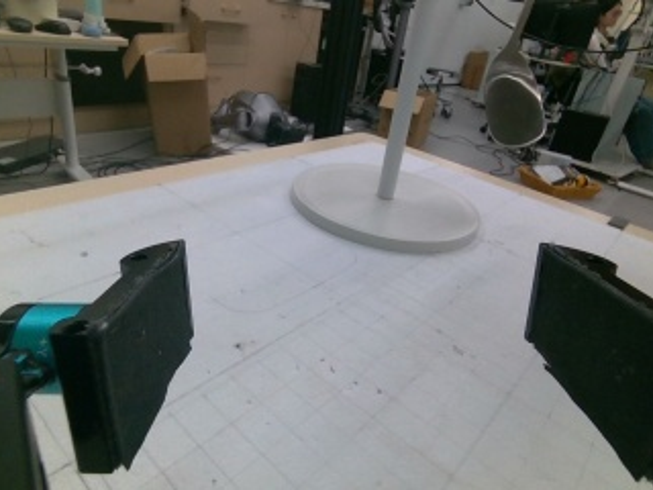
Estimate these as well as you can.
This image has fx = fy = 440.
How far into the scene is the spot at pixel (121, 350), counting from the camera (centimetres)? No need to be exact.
The camera is 7 cm from the spot at pixel (121, 350).
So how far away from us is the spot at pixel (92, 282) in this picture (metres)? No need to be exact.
It's roughly 0.31 m from the lens.
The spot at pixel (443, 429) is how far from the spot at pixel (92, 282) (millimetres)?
Roughly 248 mm in a straight line.
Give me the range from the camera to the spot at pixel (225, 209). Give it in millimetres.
Depth: 437 mm.
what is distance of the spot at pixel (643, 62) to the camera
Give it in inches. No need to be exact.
About 132 in.
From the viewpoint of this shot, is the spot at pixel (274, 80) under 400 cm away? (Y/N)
Y
